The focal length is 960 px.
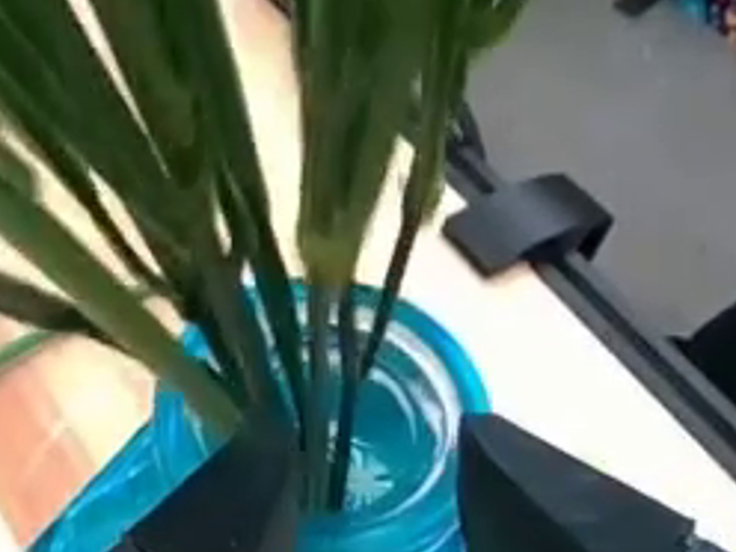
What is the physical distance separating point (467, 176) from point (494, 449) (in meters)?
0.270

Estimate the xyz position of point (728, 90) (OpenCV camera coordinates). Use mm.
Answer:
(686, -355, 1919)

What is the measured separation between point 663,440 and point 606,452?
0.76 inches

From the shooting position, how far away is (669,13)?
2066 mm

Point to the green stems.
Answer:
(316, 363)

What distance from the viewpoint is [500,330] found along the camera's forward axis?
31.2 cm

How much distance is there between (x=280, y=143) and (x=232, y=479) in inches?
10.95

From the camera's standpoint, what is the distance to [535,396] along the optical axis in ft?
0.977

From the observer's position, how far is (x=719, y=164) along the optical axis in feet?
5.795

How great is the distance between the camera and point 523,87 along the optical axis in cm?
182.9

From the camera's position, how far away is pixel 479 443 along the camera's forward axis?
0.098m

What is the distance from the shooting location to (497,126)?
5.728 feet

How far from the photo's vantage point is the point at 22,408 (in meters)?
0.265

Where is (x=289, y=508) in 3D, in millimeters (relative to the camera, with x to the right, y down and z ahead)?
(-7, 22, 88)

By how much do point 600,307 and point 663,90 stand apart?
1.676m
